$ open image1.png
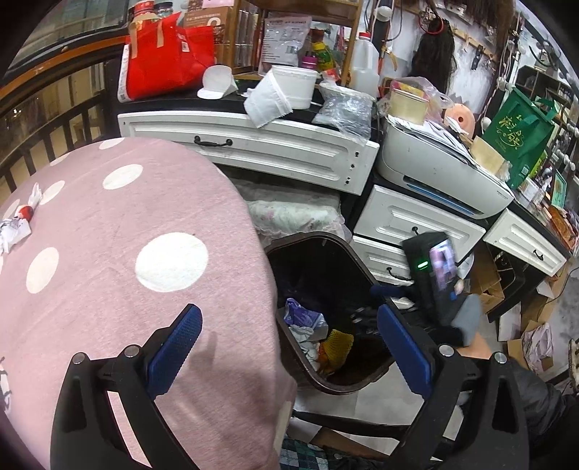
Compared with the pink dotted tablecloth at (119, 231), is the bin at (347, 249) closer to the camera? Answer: no
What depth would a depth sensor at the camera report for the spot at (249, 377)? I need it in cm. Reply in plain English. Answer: That's 12.8 cm.
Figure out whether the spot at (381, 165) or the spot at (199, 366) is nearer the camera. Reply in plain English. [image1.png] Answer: The spot at (199, 366), I think.
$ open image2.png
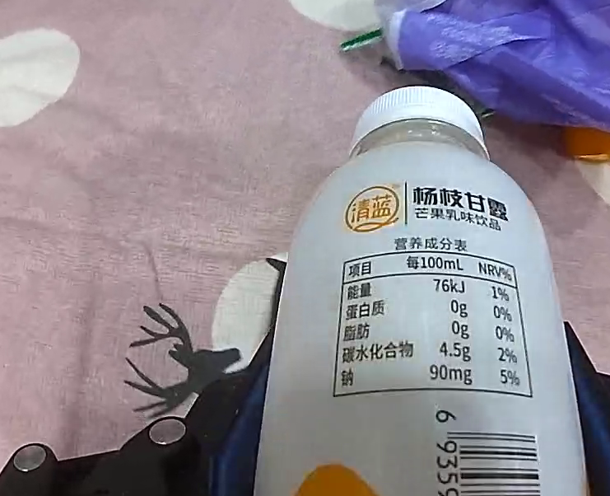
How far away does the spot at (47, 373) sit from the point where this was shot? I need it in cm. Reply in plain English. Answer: Depth: 14.3 cm.
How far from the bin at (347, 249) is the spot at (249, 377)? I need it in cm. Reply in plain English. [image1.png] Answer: ~35.6 cm
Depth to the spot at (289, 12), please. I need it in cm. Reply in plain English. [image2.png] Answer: Maybe 23.9 cm.
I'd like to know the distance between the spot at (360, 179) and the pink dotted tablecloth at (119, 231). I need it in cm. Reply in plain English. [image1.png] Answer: Straight line: 49.1 cm.
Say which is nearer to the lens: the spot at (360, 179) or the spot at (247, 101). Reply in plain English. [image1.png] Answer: Closer: the spot at (247, 101)
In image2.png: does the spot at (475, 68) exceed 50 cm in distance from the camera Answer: no
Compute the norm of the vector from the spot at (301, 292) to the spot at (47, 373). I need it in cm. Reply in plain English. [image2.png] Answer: Close to 9.9 cm.
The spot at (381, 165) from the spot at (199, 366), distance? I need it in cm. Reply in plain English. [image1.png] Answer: Around 52.0 cm.
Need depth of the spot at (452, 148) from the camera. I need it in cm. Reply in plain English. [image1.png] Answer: I'd say 35.2 cm.
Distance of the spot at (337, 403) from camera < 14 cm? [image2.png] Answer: yes
